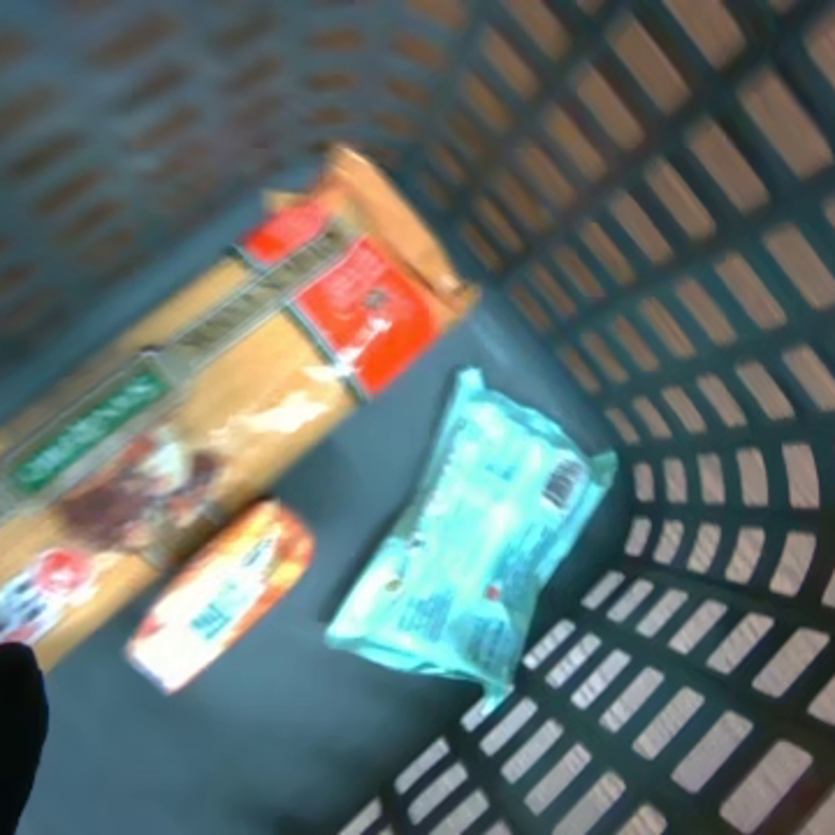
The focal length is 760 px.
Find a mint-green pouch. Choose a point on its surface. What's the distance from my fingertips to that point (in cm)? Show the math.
Where the fingertips would meet: pixel (425, 687), depth ≈ 9.5 cm
Mint-green pouch: pixel (432, 618), depth ≈ 30.8 cm
Ahead = object depth - fingertip depth = 30.8 - 9.5 = 21.3 cm
Right of the fingertips ≈ 0.1 cm
Down from the fingertips ≈ 4.7 cm
Straight-line distance = √(ahead² + right² + down²) = √(21.3² + 0.1² + 4.7²) = 21.8 cm
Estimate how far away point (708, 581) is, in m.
0.274
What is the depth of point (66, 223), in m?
0.232
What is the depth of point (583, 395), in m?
0.349
